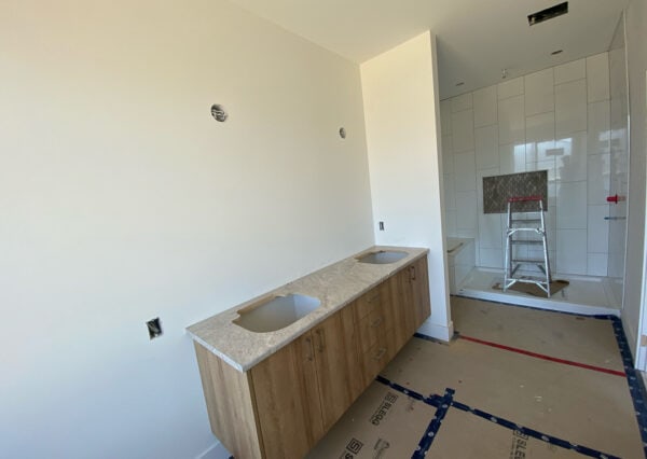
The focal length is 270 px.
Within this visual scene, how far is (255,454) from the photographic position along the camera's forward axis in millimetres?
1142

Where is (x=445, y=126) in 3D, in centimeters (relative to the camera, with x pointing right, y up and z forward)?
(178, 150, 391)

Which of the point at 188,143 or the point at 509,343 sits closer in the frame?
the point at 188,143

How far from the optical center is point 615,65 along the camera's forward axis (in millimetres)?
2525

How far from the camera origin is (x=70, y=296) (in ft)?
3.54

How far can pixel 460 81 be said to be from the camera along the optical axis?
3.23 m

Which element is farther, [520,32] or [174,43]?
[520,32]

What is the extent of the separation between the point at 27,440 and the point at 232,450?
0.79 metres

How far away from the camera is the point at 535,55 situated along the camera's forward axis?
273 cm

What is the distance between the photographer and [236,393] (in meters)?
1.14

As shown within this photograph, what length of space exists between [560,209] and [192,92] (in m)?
4.04

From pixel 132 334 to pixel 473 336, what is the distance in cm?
260

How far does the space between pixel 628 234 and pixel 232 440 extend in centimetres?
317

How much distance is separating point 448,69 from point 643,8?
56.0 inches

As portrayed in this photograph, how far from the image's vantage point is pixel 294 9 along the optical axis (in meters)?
1.71

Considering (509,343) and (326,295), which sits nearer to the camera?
(326,295)

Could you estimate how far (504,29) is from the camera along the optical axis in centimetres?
219

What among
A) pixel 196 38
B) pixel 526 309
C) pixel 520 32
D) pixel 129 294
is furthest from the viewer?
pixel 526 309

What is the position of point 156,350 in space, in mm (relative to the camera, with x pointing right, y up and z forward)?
(-804, -585, 1296)

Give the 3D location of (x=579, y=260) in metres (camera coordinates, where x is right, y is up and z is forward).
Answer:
(3.07, -0.37, 3.22)

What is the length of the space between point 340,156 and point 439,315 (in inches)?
65.9

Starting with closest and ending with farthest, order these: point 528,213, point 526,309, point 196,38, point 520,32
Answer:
point 196,38
point 520,32
point 526,309
point 528,213

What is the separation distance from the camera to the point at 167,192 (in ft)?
4.40
